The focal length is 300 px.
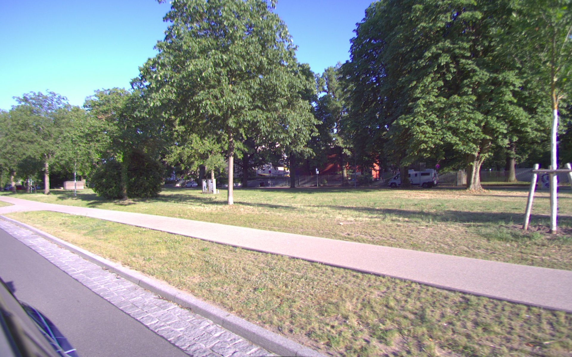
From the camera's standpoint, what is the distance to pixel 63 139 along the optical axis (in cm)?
3089

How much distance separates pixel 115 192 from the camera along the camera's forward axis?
19563 mm

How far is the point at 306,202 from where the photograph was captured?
16464mm

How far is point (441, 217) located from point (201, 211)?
843cm

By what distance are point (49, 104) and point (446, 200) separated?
37.6m

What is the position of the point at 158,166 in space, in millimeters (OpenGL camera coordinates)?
(-9076, 809, -21998)

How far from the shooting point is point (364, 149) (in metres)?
31.3

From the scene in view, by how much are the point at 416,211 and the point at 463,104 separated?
9.80 m

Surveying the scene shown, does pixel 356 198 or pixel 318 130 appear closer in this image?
pixel 318 130

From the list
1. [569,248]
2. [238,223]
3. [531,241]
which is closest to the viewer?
[569,248]

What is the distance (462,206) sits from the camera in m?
11.9

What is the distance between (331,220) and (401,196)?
11.2 meters

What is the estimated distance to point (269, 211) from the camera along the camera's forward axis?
1150 centimetres

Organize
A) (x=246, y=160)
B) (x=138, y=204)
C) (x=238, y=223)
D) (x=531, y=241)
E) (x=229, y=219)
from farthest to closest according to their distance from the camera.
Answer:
(x=246, y=160), (x=138, y=204), (x=229, y=219), (x=238, y=223), (x=531, y=241)

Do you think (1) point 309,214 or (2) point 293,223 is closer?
(2) point 293,223

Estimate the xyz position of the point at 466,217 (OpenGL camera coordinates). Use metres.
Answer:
(5.39, -1.12, -8.68)

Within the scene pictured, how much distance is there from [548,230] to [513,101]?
1249cm

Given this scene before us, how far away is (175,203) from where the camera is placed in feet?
54.5

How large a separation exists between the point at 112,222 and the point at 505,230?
11.1 m

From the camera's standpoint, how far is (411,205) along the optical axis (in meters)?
12.9

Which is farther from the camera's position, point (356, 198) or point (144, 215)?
point (356, 198)

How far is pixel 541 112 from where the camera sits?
16.2 meters

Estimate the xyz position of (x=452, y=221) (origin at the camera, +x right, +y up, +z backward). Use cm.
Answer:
(457, -114, -796)
